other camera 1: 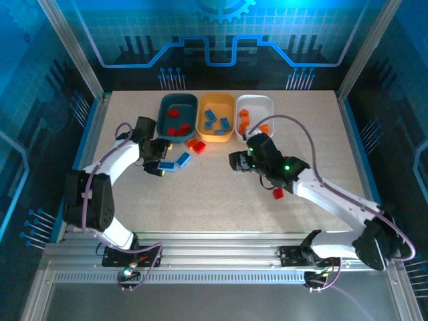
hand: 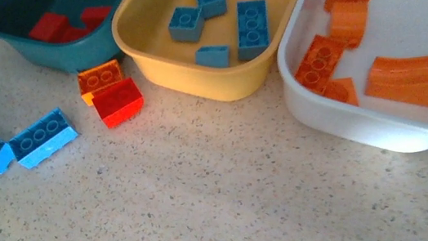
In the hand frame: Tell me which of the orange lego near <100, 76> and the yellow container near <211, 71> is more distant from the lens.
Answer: The orange lego.
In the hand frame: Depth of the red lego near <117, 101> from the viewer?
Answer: About 32.7 cm.
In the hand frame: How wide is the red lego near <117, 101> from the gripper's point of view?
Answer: About 4.8 cm.
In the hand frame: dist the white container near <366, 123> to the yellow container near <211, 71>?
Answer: About 12.7 cm.
